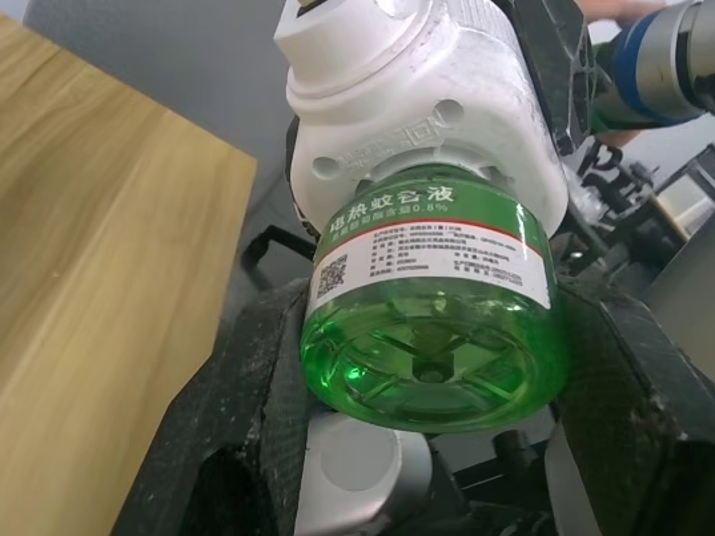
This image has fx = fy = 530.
camera-to-point (519, 377) distance:
0.08 m
camera-to-point (369, 270) distance:
0.08 m
camera-to-point (525, 101) distance:
0.10 m
